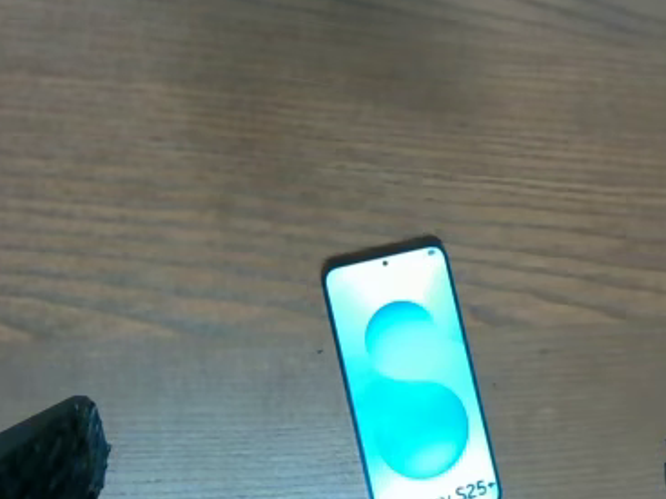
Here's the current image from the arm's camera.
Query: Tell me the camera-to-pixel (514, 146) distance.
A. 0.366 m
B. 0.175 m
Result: A
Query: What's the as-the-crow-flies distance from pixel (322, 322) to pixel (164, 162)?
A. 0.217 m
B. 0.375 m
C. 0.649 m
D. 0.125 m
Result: D
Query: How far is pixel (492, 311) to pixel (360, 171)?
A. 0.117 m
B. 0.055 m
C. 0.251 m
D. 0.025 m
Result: A
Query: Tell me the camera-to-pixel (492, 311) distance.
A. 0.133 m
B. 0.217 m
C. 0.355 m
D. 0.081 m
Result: C
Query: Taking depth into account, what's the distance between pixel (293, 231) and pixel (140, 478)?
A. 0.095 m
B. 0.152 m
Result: B
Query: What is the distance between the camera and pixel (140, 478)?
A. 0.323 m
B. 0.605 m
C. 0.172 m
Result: A
